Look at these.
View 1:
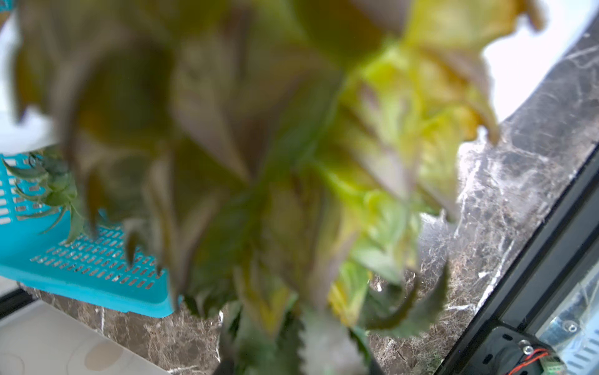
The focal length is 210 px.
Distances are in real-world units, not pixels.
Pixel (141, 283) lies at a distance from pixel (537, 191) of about 0.429 metres.
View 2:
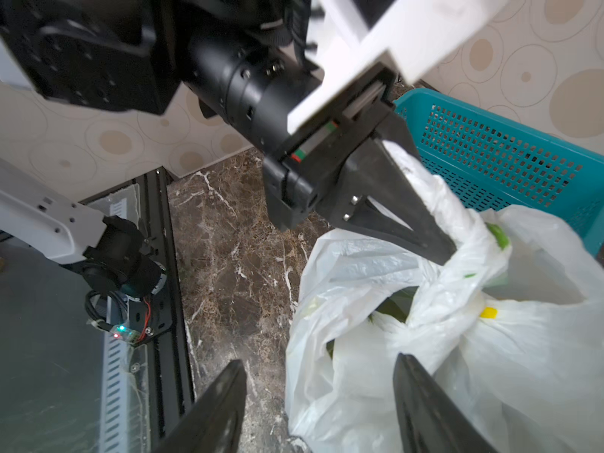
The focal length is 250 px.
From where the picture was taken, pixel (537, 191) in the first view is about 0.217 metres away.
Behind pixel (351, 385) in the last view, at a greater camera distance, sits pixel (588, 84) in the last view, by 0.238 metres.
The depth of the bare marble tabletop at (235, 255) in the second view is 0.490 metres.
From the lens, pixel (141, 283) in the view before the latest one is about 0.227 metres away.
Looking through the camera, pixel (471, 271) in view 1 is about 0.245 metres away.
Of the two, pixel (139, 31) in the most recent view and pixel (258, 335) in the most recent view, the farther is pixel (258, 335) in the most recent view.
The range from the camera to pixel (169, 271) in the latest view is 0.496 metres.
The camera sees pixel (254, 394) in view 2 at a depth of 0.360 metres.
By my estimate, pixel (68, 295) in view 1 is 0.225 metres from the camera.
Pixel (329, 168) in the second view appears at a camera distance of 0.117 metres.
